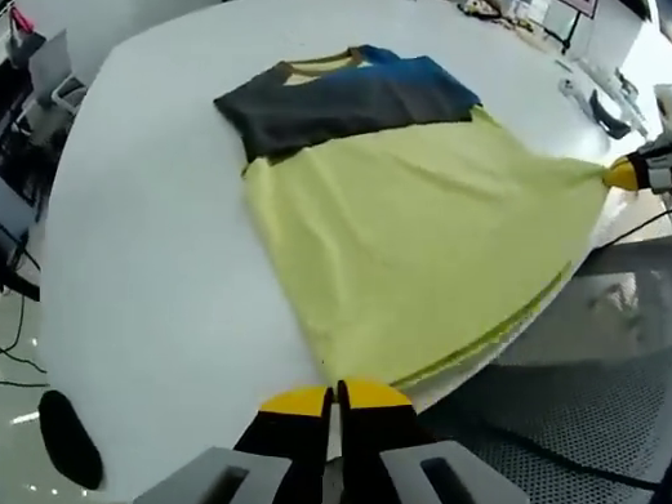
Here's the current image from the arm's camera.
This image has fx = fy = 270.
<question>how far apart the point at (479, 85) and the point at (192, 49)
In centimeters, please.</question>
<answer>Around 56.2 centimeters, point to point.</answer>
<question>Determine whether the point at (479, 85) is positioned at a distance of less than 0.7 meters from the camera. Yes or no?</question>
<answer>Yes</answer>
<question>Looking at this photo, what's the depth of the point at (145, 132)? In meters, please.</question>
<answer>I'd say 0.276 meters.</answer>
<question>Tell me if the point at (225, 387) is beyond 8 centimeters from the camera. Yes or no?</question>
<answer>Yes</answer>
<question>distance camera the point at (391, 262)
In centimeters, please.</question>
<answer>It's about 21.5 centimeters away.</answer>
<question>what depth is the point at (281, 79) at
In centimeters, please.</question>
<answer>The depth is 31.4 centimeters.</answer>
